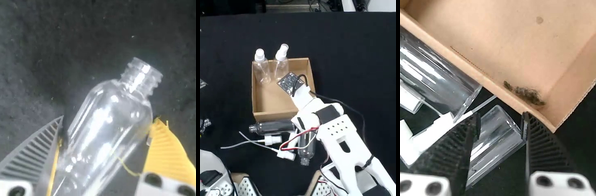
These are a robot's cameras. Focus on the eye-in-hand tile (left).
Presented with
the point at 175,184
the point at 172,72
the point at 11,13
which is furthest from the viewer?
the point at 172,72

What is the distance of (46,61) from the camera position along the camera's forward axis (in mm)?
119

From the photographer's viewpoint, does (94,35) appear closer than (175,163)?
No

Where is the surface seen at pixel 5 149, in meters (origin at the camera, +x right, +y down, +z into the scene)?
(-0.075, 0.042, 0.147)

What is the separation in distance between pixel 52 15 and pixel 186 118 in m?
0.118

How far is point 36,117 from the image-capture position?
0.136 m

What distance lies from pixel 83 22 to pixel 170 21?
0.052 metres

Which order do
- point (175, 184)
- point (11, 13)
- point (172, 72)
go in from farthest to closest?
1. point (172, 72)
2. point (11, 13)
3. point (175, 184)

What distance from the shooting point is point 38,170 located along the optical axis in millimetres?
84

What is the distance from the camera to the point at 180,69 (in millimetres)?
127

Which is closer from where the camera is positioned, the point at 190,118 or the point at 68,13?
the point at 68,13

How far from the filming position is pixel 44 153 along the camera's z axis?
0.095m

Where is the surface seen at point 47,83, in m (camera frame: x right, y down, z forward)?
(-0.035, -0.010, 0.125)

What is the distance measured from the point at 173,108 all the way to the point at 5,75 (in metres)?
0.120

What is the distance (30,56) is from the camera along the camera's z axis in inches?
4.61

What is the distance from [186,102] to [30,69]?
11.1 cm

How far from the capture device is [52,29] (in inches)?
4.37

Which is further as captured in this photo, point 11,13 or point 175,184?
point 11,13

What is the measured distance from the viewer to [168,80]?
0.427 feet

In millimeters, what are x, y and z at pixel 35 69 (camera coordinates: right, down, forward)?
(-41, -19, 121)

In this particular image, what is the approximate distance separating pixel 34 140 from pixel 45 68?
47mm

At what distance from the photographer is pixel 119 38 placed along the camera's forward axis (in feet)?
0.380
